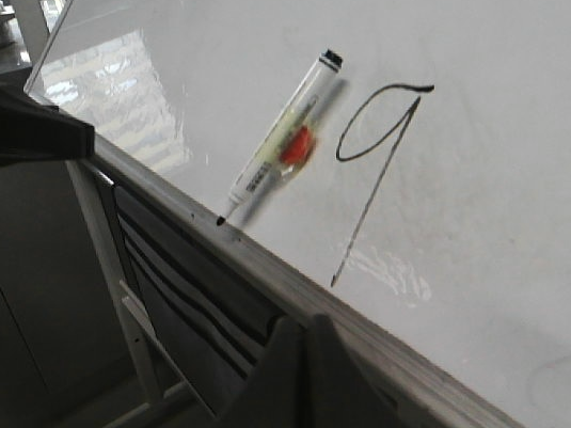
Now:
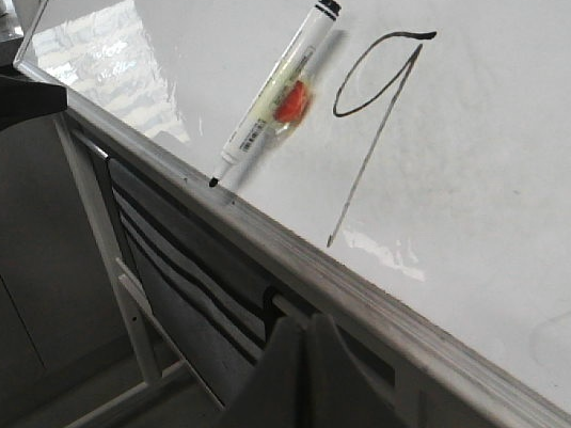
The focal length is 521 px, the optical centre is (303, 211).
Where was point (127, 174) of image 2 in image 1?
[134, 205]
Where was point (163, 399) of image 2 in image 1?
[165, 421]
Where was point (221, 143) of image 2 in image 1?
[228, 184]
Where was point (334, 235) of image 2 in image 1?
[338, 275]
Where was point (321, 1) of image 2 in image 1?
[325, 55]
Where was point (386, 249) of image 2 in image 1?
[389, 291]
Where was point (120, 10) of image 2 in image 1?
[128, 48]
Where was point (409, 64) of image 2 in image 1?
[408, 115]
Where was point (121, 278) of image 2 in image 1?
[124, 300]
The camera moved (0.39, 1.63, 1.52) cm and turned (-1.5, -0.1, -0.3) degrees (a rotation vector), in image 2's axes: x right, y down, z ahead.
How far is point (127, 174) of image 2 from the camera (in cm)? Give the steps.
In image 1: (134, 205)
Lens distortion: small
Without the rotation = (134, 205) rotated by (1.5, 0.1, 0.3) degrees = (135, 190)
Disparity in y = 190 − 174 = 16 px
Pixels from centre = 190 − 211 = -21 px
Depth = (focal length × move down − pixels from centre × move ahead) / disparity = (521 × 1.63 − (-21) × 1.52) / 16 = (849.23 − (-31.92)) / 16 = 881.15 / 16 = 55.1 cm
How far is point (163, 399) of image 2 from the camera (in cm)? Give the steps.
In image 1: (165, 421)
Lens distortion: small
Without the rotation = (165, 421) rotated by (1.5, 0.1, 0.3) degrees = (166, 405)
Disparity in y = 405 − 399 = 6 px, too small to triangulate
Depth by eye ≈ 133.6 cm
